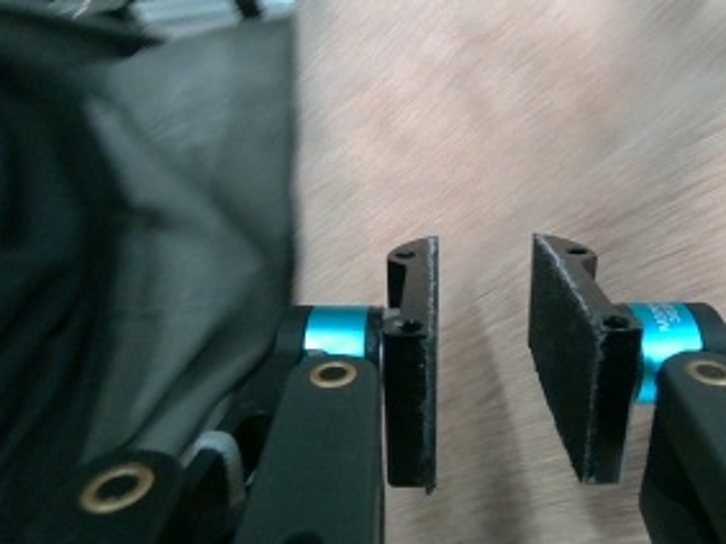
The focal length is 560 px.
farther from lens, point x=150, y=60 or point x=327, y=109 = point x=150, y=60
distance from camera to point x=286, y=39 (centimeters) = 34.4
est. distance point x=378, y=111 to point x=198, y=119 (centimeters) = 14.6
Distance (point x=150, y=60, point x=327, y=109) (centimeters) = 18.0
point x=198, y=119 vs point x=619, y=535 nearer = point x=619, y=535
line length point x=286, y=39 to point x=619, y=535 (centimeters) = 32.3
